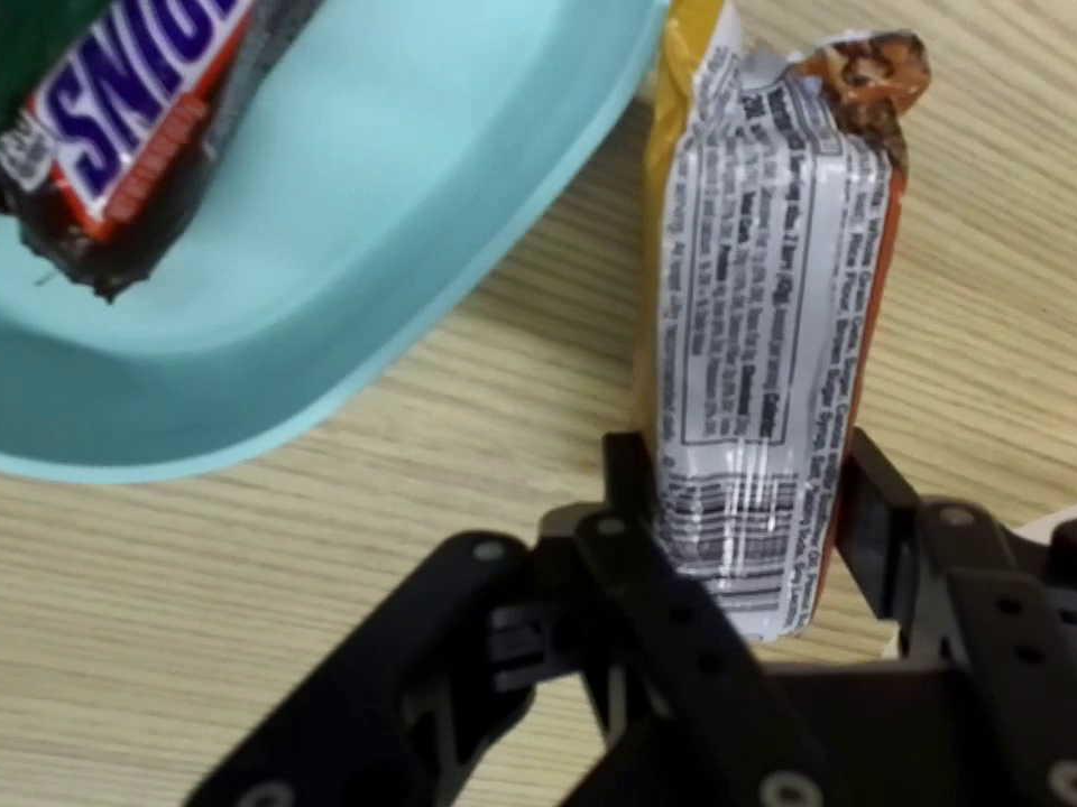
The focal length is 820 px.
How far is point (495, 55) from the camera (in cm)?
16.6
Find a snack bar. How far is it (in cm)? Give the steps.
Position in the image: (758, 325)
Edge pixels: (651, 300), (869, 344)
Apparent size = √((869 - 651)² + (344 - 300)²) = 222 px
True size ≈ 3.7 cm
Depth = focal length · true size / apparent size = 820 · 3.7 / 222 = 13.7 cm
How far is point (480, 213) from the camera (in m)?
0.160
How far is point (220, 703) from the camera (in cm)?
21.4
